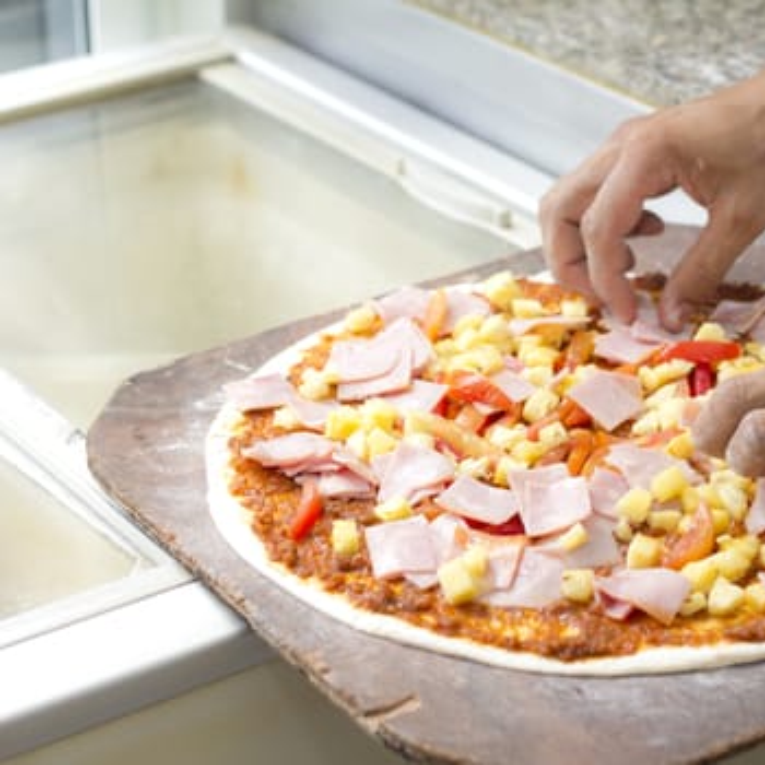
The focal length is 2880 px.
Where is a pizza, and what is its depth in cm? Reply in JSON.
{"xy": [554, 484], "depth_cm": 127.4}
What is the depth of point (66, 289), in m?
1.541
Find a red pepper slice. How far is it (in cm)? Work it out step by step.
Position in the image: (702, 350)
Opposite edges: (658, 355), (739, 350)
Size in pixels = √((739 - 658)² + (355 - 350)²) = 81 px
Physical size ≈ 3.9 cm
Distance = focal length × physical size / size in pixels = 2880 × 3.9 / 81 = 138.7 cm
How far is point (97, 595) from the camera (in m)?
1.239
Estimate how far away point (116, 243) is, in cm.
159.6
